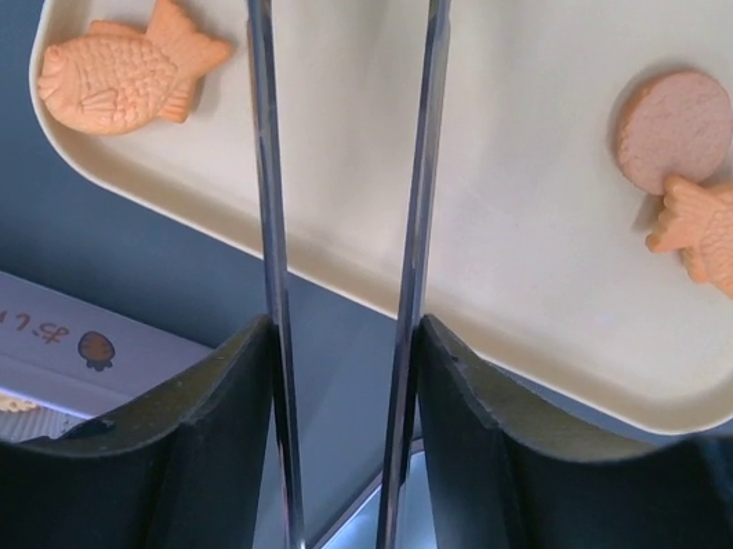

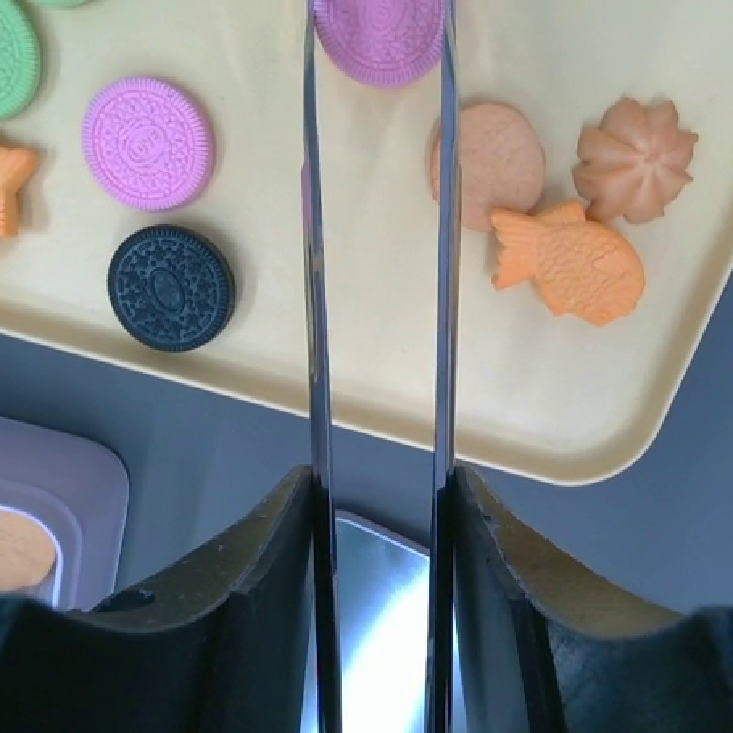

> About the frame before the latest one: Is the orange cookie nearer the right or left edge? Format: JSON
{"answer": "right"}
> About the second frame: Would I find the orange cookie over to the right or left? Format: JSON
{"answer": "right"}
